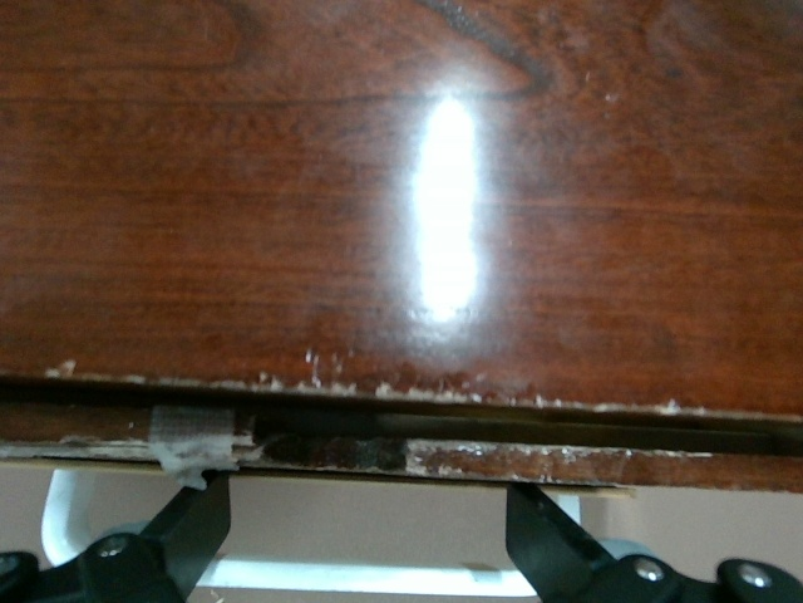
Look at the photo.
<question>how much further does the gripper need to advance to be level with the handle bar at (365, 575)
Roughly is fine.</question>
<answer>3 centimetres more.</answer>
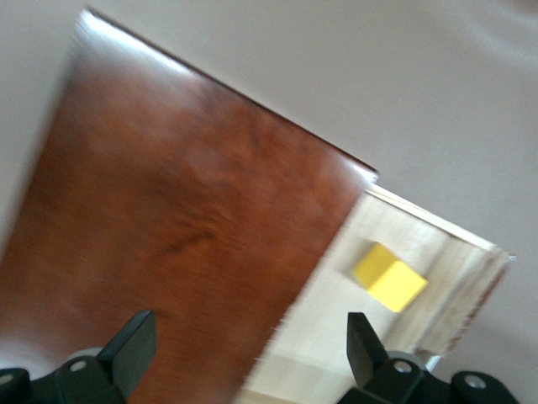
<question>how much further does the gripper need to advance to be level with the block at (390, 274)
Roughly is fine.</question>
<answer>19 centimetres more.</answer>
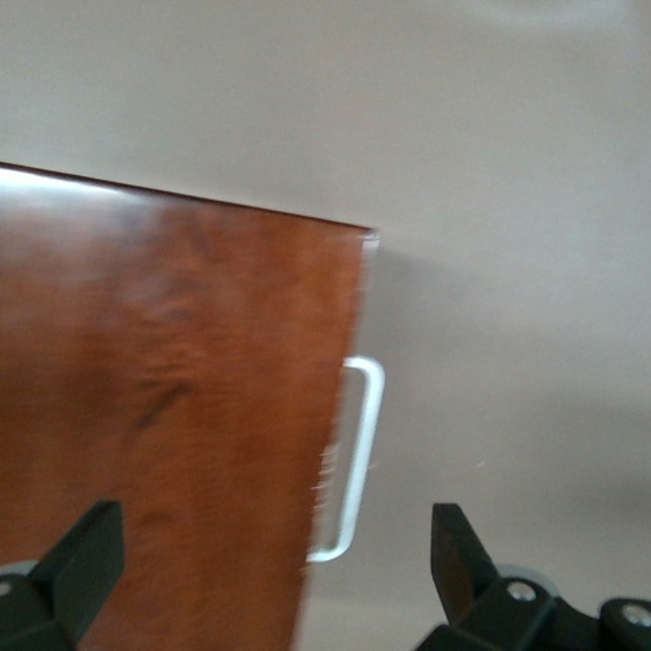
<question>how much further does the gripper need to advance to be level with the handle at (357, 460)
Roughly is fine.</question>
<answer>40 centimetres more.</answer>
